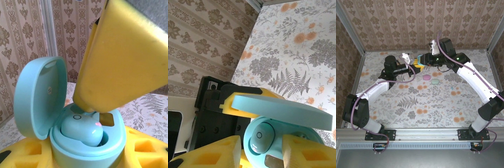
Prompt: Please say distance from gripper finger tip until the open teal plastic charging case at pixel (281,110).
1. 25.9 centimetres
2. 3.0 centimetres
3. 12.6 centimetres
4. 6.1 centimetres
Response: 2. 3.0 centimetres

